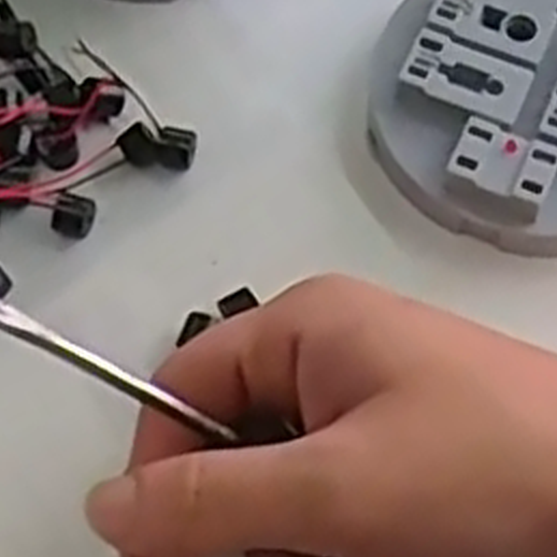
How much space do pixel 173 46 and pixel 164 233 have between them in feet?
0.222

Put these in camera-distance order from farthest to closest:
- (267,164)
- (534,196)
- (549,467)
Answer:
1. (267,164)
2. (534,196)
3. (549,467)

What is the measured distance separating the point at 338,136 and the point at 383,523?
163mm

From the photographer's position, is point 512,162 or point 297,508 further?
point 512,162

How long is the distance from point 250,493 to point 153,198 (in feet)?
0.456

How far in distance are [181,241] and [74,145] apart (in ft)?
0.150

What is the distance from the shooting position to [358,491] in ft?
0.847

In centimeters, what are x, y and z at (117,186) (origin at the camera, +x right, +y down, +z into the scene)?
(-4.8, -2.8, 38.3)

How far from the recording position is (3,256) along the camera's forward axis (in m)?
0.370

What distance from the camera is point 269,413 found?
0.295 m

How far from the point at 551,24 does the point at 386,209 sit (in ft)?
0.256

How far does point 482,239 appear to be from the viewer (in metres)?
0.365

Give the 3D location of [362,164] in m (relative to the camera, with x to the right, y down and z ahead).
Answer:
(0.026, -0.035, 0.384)

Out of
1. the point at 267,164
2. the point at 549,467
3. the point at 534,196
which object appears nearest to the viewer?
the point at 549,467

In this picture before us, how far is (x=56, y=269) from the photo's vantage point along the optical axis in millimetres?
370

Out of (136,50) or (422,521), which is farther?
(136,50)

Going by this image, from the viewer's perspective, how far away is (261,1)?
415 millimetres

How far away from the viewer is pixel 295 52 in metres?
0.407

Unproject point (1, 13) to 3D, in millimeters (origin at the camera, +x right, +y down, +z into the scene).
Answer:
(-86, -83, 403)

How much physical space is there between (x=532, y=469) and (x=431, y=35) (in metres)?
0.167

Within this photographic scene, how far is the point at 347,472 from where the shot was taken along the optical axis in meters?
0.259

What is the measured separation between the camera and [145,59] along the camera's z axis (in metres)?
0.403

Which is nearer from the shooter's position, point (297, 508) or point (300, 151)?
point (297, 508)
